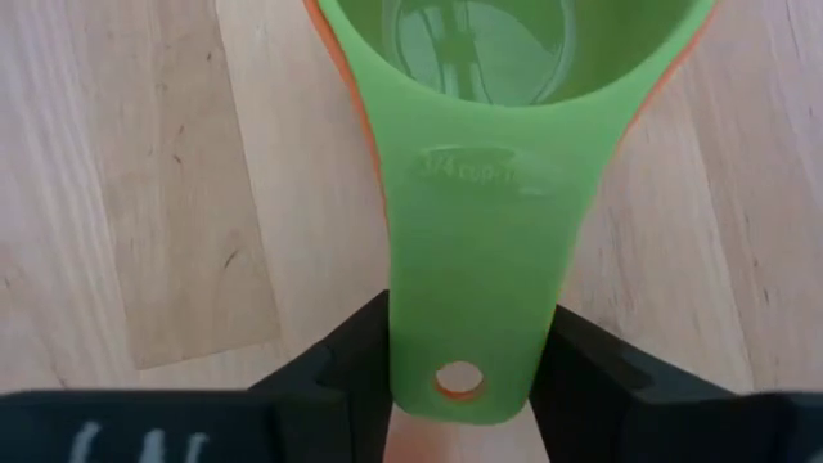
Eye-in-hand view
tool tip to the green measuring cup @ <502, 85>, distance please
~2.4 inches
